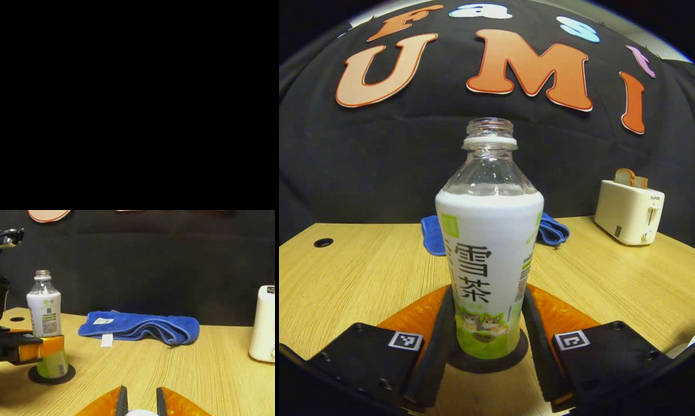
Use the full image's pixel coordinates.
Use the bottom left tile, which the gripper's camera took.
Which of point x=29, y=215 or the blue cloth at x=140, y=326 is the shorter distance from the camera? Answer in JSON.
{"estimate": "blue cloth at x=140, y=326"}
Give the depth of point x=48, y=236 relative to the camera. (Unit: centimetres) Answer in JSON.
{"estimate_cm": 76.7}
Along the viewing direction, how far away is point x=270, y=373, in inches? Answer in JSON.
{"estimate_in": 15.4}
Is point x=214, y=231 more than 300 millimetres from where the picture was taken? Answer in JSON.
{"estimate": true}
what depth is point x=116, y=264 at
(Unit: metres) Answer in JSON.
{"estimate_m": 0.724}
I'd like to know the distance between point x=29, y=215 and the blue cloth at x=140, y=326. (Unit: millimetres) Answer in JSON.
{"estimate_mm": 680}
